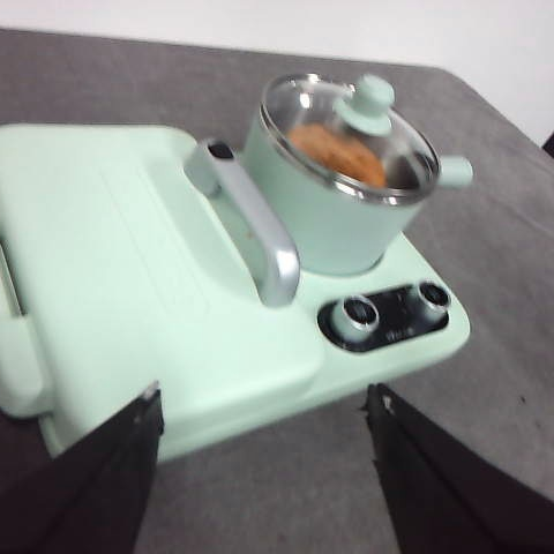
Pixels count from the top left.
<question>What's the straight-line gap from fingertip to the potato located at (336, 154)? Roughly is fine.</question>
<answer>32 cm.</answer>
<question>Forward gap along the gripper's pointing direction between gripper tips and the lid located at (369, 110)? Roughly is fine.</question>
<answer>31 cm.</answer>
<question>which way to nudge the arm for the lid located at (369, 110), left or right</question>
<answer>Right.</answer>
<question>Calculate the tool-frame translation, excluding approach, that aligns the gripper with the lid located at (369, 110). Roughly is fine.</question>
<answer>8 cm right, then 5 cm up.</answer>
